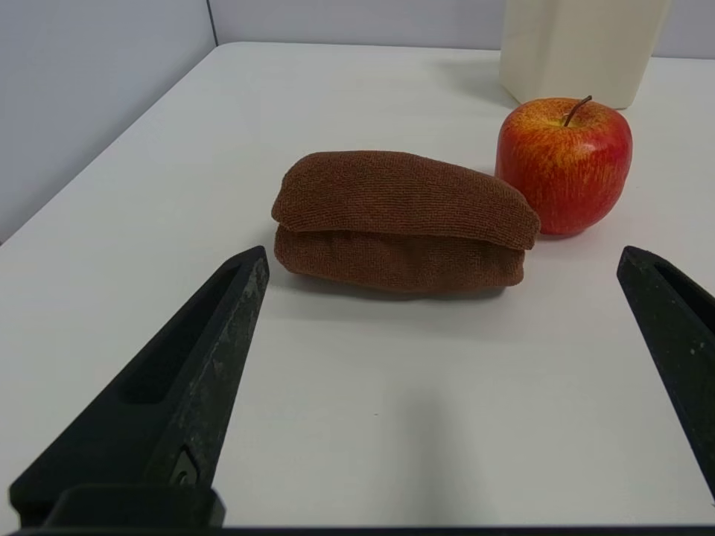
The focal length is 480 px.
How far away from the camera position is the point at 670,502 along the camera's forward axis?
0.167m

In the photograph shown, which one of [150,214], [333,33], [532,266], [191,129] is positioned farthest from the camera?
[333,33]

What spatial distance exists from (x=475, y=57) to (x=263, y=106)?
0.260 meters

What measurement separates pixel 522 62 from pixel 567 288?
0.853 ft

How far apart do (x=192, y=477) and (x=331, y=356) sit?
15.0cm

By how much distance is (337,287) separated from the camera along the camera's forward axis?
26.4 centimetres

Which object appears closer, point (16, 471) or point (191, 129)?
point (16, 471)

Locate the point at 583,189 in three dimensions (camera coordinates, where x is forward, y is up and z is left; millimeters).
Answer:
(251, 43, -123)

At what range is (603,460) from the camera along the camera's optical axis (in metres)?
0.181

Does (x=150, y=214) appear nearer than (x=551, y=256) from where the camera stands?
No

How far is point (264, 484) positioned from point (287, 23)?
0.552m

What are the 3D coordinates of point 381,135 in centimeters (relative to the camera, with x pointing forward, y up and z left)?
(40.1, 11.0, -2.1)

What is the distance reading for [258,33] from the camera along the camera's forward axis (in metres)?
0.599

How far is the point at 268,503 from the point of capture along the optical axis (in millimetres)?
180

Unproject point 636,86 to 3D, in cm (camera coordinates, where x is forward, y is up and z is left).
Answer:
(40.9, 16.4, -25.1)

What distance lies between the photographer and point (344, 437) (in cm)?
19.7

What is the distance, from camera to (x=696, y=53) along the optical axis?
0.538 meters

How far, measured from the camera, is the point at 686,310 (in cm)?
8.9

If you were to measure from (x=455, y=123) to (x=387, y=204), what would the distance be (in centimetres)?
23.2

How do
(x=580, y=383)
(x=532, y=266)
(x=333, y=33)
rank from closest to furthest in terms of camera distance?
(x=580, y=383) < (x=532, y=266) < (x=333, y=33)

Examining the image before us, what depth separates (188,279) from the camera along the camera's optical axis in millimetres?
276

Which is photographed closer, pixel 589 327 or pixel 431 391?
pixel 431 391

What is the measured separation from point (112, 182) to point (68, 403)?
0.192 metres
